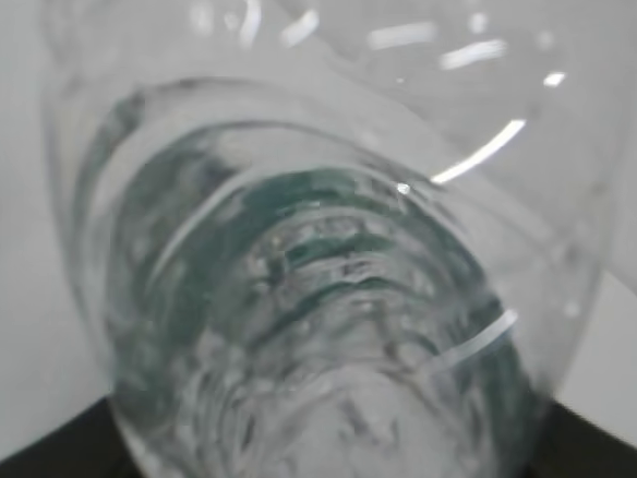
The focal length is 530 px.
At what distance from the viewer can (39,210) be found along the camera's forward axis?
253 mm

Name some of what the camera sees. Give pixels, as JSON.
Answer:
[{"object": "bottle", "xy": [320, 300]}]

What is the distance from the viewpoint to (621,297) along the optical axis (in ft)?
1.614

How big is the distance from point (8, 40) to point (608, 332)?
476 mm

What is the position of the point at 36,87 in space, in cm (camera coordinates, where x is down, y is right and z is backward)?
(-8.2, -15.3, -29.0)

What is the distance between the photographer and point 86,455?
0.068 meters

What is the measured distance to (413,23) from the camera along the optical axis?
344 mm

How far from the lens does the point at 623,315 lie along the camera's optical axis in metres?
0.474

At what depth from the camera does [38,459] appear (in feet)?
0.221

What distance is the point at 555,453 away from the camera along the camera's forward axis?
0.067 m

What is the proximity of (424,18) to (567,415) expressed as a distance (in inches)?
12.50

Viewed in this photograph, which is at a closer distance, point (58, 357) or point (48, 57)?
point (58, 357)

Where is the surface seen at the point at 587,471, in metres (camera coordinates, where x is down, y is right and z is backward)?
(0.027, 0.031, -0.063)

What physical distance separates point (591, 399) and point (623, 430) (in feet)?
0.096

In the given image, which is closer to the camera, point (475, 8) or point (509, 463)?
point (509, 463)

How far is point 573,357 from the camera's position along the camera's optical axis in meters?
0.392

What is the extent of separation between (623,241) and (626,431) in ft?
0.585

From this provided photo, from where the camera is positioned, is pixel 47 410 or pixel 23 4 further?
pixel 23 4
